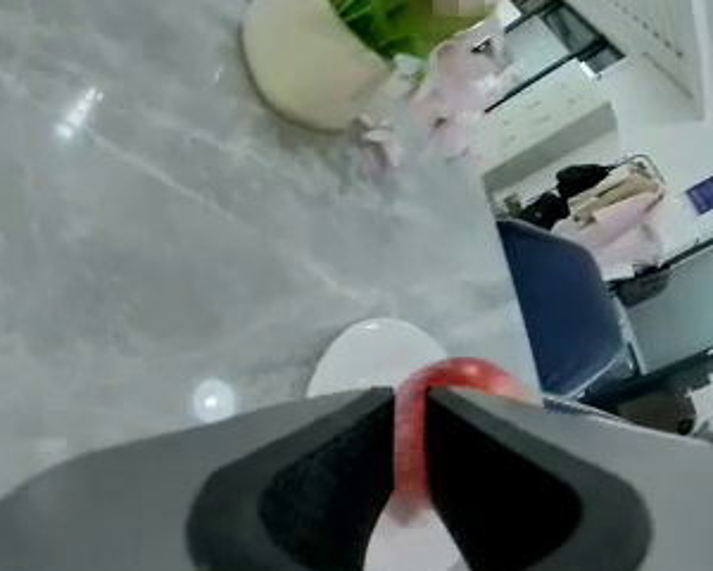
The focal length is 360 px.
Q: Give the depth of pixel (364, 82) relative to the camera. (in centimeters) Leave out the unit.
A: 23.5
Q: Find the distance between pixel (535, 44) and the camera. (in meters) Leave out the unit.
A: 3.672
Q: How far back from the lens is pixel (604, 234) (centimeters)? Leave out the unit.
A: 258.0
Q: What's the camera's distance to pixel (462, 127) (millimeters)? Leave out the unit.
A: 237
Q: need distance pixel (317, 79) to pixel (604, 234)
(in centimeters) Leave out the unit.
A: 317.6
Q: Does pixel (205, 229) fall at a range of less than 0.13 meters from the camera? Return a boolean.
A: false
